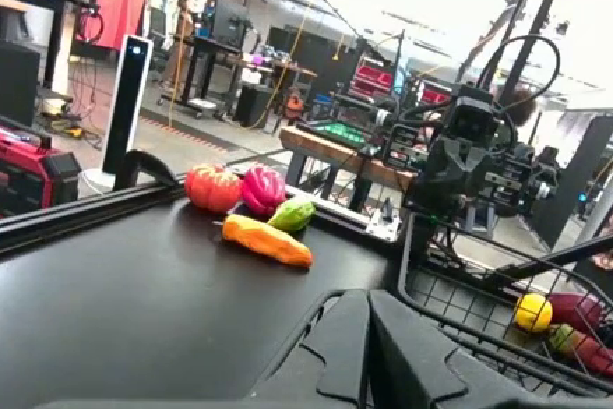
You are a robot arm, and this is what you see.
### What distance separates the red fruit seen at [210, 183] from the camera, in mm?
647mm

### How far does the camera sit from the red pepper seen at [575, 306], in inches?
25.9in

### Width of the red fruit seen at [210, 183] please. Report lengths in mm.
77mm

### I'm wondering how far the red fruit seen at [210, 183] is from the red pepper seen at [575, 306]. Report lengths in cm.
56.0cm

